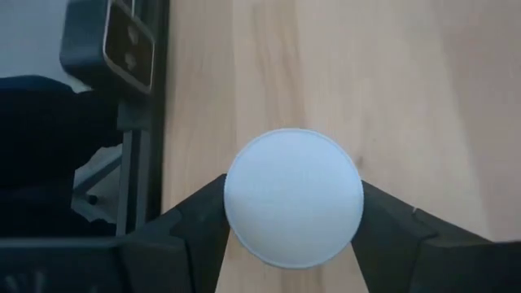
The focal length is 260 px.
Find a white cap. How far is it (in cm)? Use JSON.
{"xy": [294, 192], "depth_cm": 8.7}
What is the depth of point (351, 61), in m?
0.181
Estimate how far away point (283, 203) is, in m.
0.086
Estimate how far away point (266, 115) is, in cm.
17.8
